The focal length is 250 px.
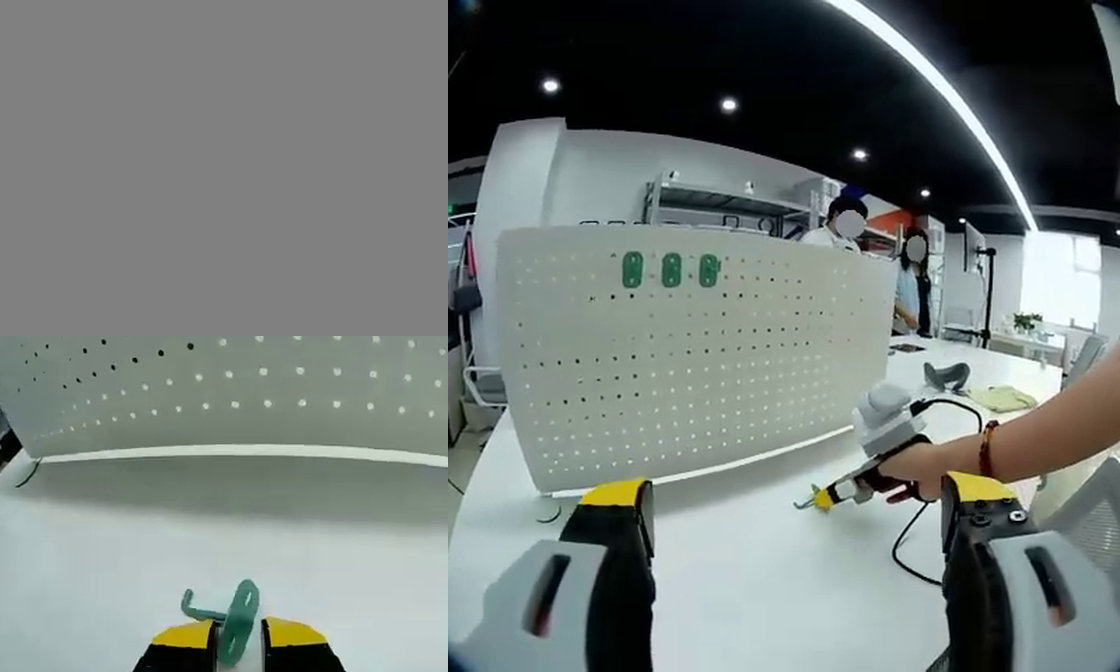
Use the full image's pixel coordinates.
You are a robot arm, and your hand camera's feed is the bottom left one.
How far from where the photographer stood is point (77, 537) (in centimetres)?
19.9

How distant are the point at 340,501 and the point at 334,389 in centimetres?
8.1

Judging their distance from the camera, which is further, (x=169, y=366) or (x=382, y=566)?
(x=169, y=366)

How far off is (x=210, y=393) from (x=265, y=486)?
8.6 cm

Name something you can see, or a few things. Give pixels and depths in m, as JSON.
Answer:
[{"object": "plate", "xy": [284, 336], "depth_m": 0.137}]

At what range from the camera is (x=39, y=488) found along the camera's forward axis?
28.3 centimetres

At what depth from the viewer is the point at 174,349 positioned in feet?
0.538

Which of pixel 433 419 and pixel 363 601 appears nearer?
pixel 363 601

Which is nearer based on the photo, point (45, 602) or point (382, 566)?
point (382, 566)

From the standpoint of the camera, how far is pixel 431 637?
8.8 centimetres

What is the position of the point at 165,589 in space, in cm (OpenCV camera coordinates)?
(-3.7, 5.3, 15.0)

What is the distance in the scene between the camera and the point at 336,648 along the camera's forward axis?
4.08 inches

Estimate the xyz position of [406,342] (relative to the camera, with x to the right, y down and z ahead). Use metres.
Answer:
(0.116, -0.105, 0.108)

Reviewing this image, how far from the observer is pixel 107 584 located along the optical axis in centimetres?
16.0

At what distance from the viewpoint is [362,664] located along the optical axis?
94 millimetres

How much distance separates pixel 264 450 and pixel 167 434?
92mm

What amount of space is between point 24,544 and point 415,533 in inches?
13.91

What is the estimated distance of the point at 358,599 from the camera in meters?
0.118
